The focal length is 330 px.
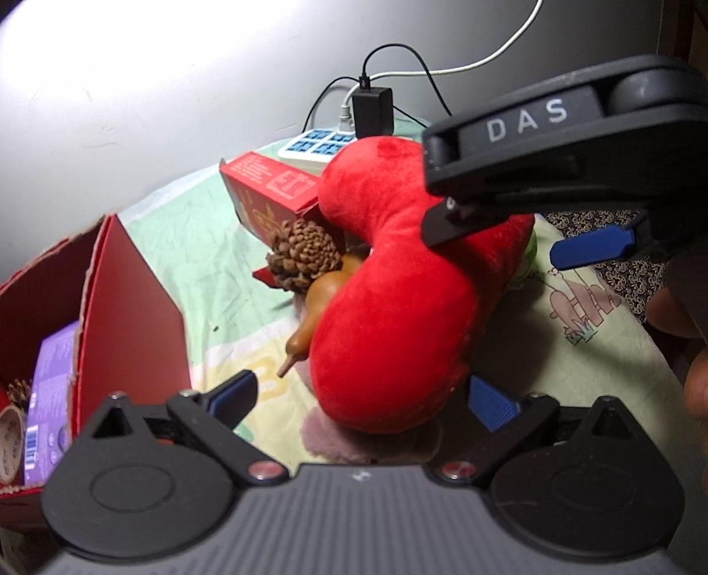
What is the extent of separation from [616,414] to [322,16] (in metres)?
0.51

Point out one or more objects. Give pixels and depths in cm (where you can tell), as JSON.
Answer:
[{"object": "small red carton", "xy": [266, 190], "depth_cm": 24.8}, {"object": "red cardboard box", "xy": [111, 305], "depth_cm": 15.1}, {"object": "purple pack", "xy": [49, 398]}, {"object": "brown pear-shaped toy", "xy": [317, 310]}, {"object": "big red heart-shaped plush", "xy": [398, 301], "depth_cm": 13.6}, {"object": "pine cone", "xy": [305, 254], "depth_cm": 20.9}]

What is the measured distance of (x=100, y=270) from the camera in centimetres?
14.8

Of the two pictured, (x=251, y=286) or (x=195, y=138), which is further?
(x=195, y=138)

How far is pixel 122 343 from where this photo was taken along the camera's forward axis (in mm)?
152

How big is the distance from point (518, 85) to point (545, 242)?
1.535ft

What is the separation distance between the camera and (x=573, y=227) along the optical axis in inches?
19.14

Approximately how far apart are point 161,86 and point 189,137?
0.10m

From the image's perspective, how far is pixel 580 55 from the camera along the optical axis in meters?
0.49

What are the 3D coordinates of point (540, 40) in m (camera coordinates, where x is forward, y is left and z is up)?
(0.447, -0.359, 0.519)

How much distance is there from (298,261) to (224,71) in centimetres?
34.7

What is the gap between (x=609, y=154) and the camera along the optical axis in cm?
4.8

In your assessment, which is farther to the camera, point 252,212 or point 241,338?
point 252,212

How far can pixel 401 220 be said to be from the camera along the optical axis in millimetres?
158

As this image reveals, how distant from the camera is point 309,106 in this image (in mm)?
433

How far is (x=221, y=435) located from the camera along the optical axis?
7.1cm

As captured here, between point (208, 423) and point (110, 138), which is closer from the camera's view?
point (208, 423)

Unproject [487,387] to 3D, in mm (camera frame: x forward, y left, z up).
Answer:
(113, -46, -35)
